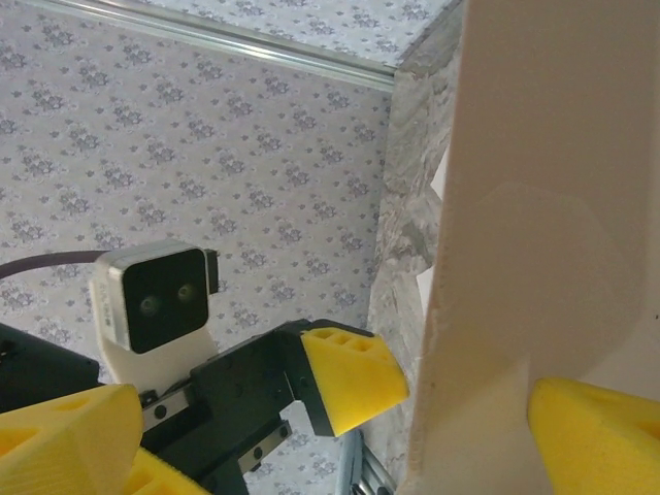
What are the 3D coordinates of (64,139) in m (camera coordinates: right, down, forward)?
(-0.470, -0.191, 0.702)

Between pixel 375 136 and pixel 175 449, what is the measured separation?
0.767 metres

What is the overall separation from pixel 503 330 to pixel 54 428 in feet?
0.306

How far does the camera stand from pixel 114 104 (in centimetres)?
72.4

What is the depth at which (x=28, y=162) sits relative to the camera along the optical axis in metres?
0.687

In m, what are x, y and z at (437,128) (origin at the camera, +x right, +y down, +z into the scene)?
(0.157, -0.177, 0.595)

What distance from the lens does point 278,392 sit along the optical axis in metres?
0.224

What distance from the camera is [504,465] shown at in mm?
94

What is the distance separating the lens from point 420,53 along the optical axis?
27.22 inches

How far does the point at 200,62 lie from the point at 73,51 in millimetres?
215

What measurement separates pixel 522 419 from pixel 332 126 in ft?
2.596

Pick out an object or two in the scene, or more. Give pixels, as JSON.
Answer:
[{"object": "cover", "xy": [547, 206]}]

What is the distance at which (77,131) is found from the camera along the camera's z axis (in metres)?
0.708

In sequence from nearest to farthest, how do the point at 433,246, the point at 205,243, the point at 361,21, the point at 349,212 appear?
the point at 433,246
the point at 361,21
the point at 205,243
the point at 349,212

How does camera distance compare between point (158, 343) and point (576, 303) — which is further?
point (158, 343)

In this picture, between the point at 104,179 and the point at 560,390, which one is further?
the point at 104,179

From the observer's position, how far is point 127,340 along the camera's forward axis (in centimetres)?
16.4

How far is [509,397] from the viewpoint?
0.307ft
